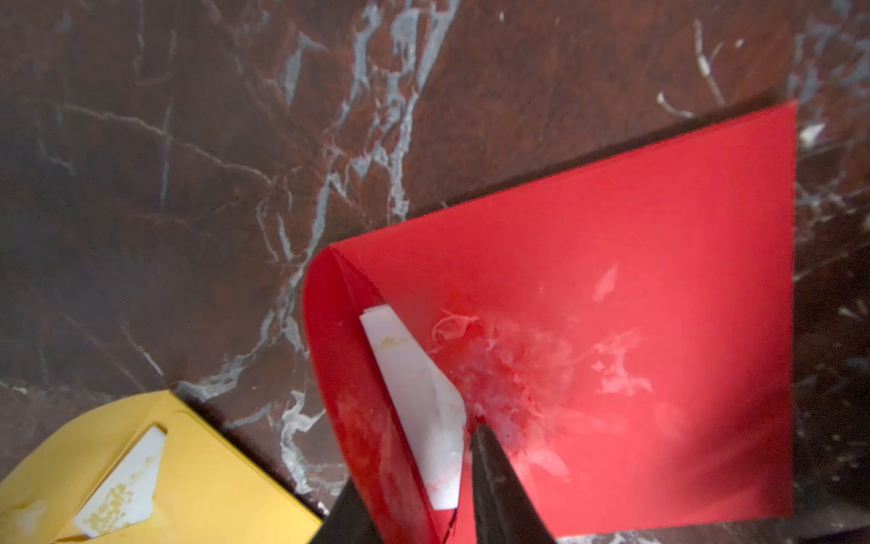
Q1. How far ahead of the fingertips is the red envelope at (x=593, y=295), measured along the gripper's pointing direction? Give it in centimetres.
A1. 0.7 centimetres

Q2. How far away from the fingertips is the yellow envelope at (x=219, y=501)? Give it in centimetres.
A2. 9.0 centimetres

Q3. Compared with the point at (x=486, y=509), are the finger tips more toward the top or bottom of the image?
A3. top

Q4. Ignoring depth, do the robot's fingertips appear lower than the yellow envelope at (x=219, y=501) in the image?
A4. no

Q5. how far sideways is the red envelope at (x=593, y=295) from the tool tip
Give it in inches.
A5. 1.7 inches right

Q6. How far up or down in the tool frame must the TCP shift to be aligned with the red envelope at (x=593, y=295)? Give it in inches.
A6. 1.8 inches up

